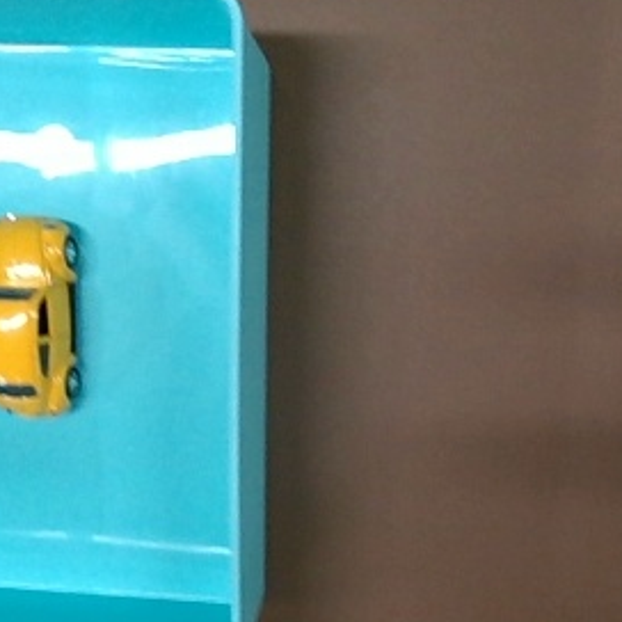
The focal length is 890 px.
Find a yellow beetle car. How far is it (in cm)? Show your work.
Position in the image: (28, 254)
Edge pixels: (22, 217), (29, 414)
Size in pixels = sqrt((29 - 22)**2 + (414 - 217)**2) = 197 px
Actual size ~ 10.1 cm
Depth = focal length * actual size / size in pixels = 890 * 10.1 / 197 = 45.6 cm
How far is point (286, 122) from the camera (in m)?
0.445
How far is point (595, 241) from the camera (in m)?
0.450
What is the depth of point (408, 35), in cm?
43.1
